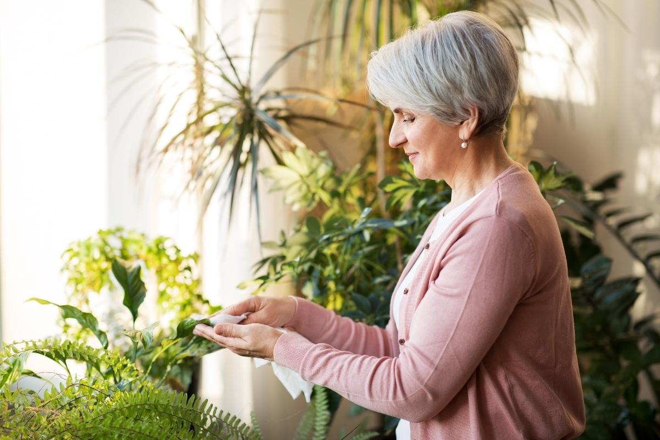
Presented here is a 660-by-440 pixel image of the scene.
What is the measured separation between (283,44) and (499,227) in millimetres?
1528

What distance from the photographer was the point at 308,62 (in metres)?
2.69

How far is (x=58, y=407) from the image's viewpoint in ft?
3.54

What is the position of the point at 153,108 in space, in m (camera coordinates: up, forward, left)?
(0.40, 2.27, 0.63)

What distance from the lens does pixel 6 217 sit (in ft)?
6.94

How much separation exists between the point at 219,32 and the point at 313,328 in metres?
1.27

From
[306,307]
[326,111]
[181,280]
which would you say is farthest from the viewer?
[326,111]

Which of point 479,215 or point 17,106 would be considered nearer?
point 479,215

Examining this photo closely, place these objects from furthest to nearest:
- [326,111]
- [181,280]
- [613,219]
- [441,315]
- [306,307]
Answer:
1. [613,219]
2. [326,111]
3. [181,280]
4. [306,307]
5. [441,315]

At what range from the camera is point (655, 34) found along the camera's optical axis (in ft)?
10.1

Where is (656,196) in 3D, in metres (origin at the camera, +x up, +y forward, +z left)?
(0.12, 3.15, -1.63)

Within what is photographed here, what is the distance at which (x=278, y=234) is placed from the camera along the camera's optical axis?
234cm

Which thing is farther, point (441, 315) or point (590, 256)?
point (590, 256)

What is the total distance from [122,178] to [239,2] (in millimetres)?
772

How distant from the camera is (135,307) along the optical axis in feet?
4.42

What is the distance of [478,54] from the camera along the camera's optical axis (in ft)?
3.55

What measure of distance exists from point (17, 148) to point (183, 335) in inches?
47.1

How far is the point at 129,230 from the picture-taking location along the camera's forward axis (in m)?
2.23

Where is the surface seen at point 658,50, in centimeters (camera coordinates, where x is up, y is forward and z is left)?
(83, 309, -160)

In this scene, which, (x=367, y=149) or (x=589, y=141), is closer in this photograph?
(x=367, y=149)

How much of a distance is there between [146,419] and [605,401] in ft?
5.16

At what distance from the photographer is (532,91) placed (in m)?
3.46

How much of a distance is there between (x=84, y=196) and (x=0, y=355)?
4.17 feet
